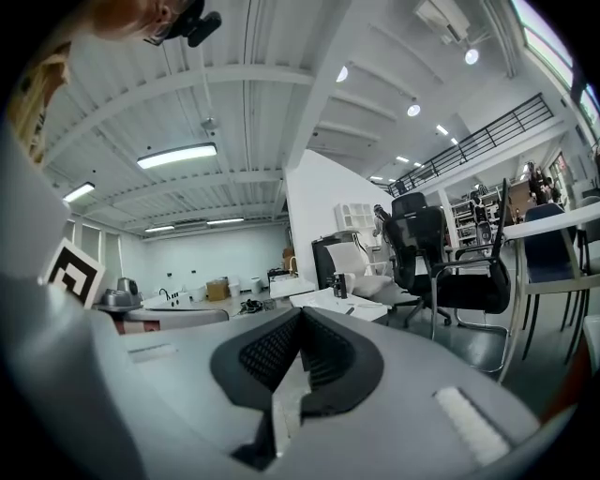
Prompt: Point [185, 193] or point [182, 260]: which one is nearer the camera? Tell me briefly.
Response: Checking point [185, 193] against point [182, 260], the one with less depth is point [185, 193].

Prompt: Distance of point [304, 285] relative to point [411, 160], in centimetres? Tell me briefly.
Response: Taking depth into account, point [411, 160] and point [304, 285] are 734 centimetres apart.

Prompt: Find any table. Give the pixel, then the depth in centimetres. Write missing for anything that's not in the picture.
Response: [329, 299], 98 centimetres

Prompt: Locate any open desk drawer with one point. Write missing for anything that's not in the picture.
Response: missing

